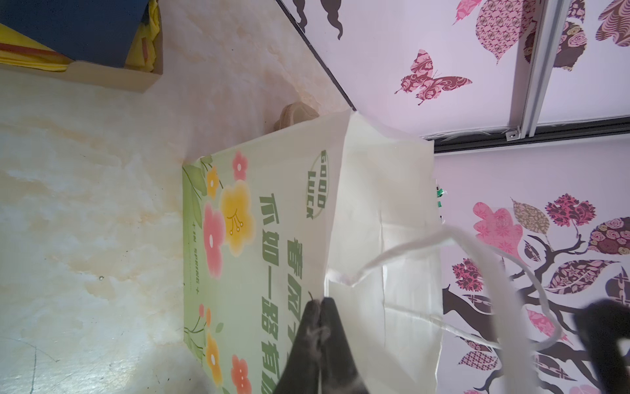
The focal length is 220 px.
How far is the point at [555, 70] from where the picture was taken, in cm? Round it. About 49 cm from the camera.
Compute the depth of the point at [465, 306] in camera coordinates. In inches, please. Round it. Looks like 25 in.
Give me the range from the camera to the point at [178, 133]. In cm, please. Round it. Approximately 28 cm.
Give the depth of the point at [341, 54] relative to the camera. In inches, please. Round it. I'd estimate 22 in.
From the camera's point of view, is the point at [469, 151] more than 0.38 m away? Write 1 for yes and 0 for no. 1
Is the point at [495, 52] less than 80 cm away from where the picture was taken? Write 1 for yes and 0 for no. 1
